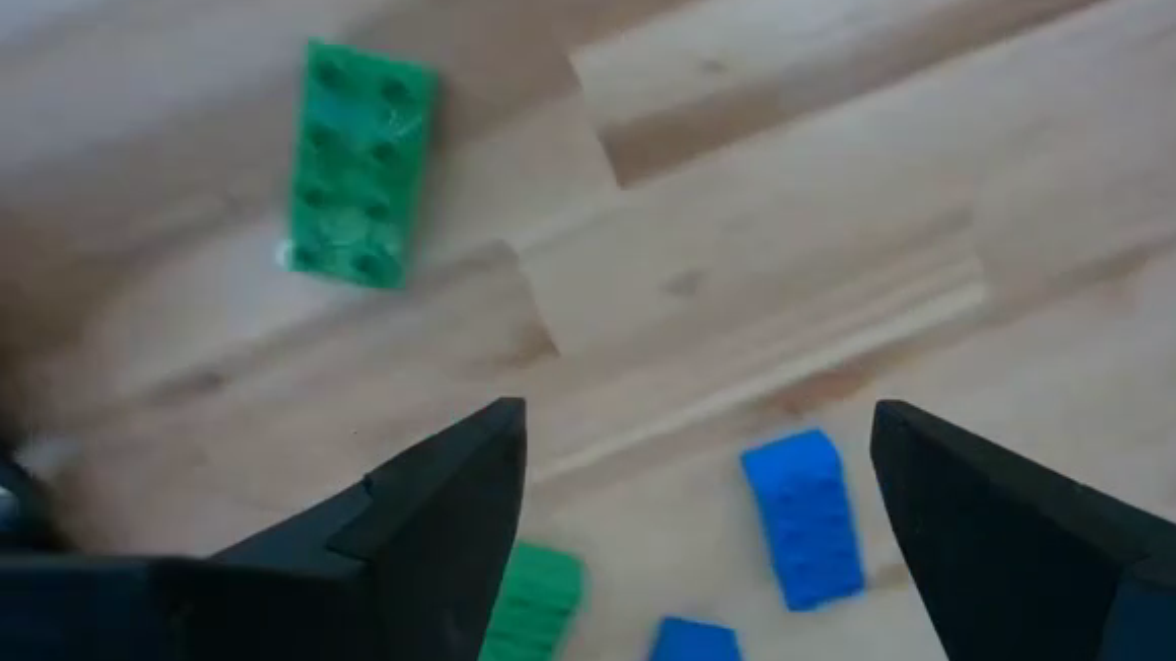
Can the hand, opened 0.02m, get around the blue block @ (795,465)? no
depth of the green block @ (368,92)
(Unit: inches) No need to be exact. 7in or so.
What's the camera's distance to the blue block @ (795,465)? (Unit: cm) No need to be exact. The depth is 23cm.
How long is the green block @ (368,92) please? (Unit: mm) That's around 63mm.
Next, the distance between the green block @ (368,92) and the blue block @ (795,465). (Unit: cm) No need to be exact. Roughly 18cm.
